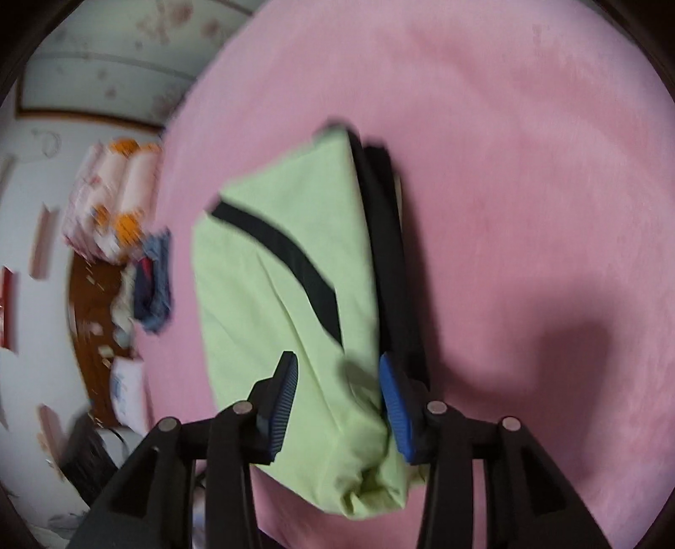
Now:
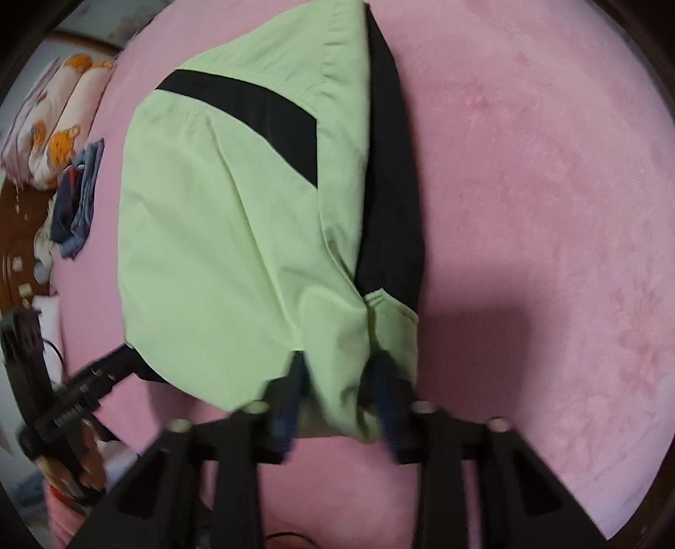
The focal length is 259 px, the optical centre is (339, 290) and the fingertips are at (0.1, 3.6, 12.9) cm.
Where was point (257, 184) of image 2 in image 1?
[308, 331]
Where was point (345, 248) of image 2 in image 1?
[372, 389]
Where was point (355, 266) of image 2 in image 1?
[380, 400]
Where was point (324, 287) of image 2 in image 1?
[360, 416]
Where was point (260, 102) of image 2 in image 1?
[296, 254]
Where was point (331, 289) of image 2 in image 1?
[364, 417]
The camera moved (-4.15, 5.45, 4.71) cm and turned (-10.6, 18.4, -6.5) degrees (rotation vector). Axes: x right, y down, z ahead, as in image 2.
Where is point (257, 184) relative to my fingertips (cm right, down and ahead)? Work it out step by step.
Same point in image 1: (308, 331)
Lens distortion: too large to triangulate
Estimated depth ≈ 14.3 cm
Right of the camera ≈ -5.0 cm
Down from the camera ≈ -6.5 cm
Offset = (right, down, depth) - fingertips = (-5.0, -6.5, 14.3) - (0.1, 3.6, 12.9) = (-5.1, -10.1, 1.4) cm
Between the fingers? no
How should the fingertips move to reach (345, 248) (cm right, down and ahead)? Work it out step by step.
Same point in image 1: (372, 389)
Lens distortion: small
With the camera's turn undone = (372, 389) rotated by (10.6, -18.4, 6.5) degrees = (280, 336)
Parallax in y = 336 - 248 = 88 px
Pixels from centre = 336 - 290 = 46 px
Depth = (focal length · move down - pixels from centre · move ahead) / parallax = (259 · 5.45 - 46 · 4.71) / 88 = (1411.55 - 216.66) / 88 = 1194.89 / 88 = 13.6 cm
Right of the camera = (x - centre x) · depth / focal length = (345 - 339) · 13.6 / 259 = 0.3 cm
Down from the camera = (y - centre y) · depth / focal length = (248 - 290) · 13.6 / 259 = -2.2 cm
Offset = (right, down, depth) - fingertips = (0.3, -2.2, 13.6) - (0.1, 3.6, 12.9) = (0.2, -5.8, 0.7) cm
Between the fingers? no
